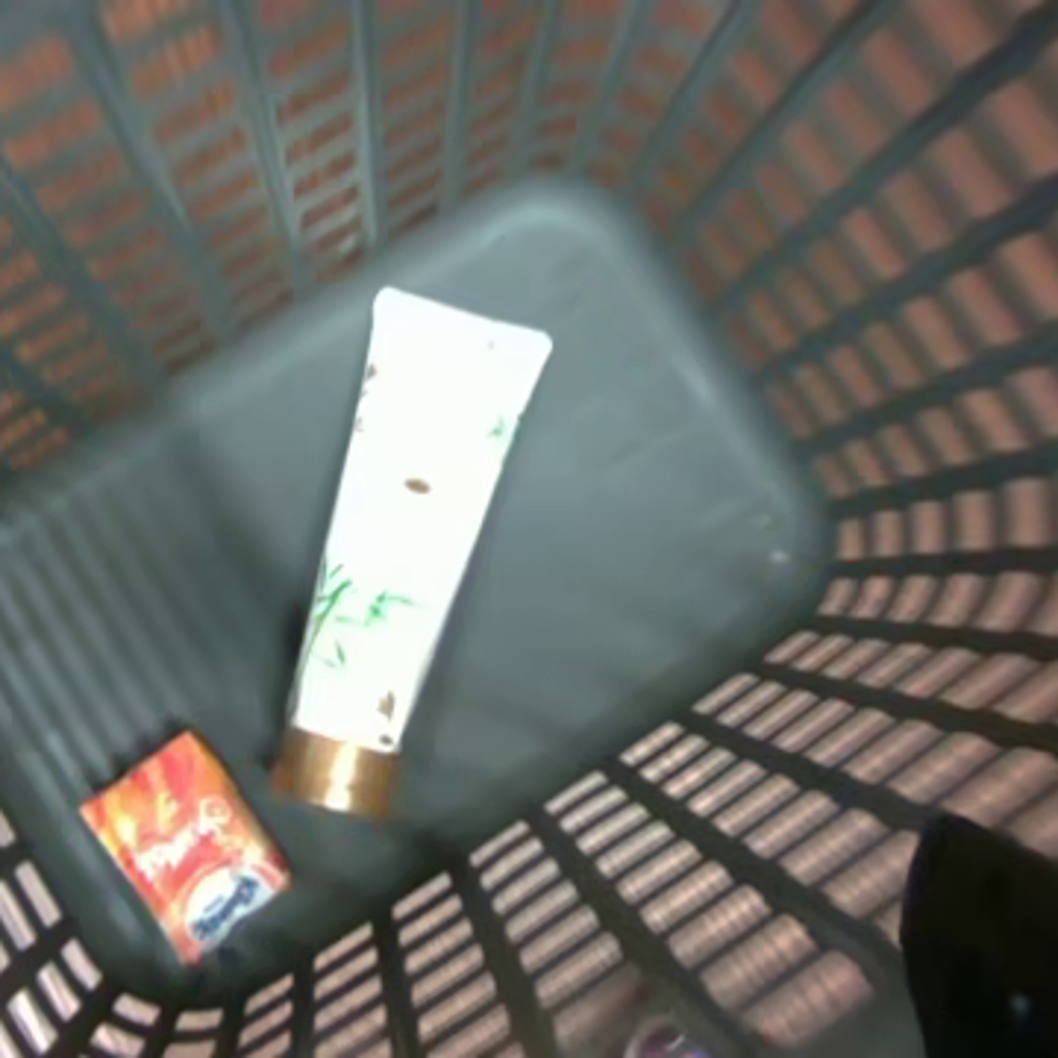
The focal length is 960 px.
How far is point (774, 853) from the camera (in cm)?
25.5
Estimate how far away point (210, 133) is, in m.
0.260
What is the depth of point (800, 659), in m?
0.370
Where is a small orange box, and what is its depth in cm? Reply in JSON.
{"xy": [174, 827], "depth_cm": 36.3}
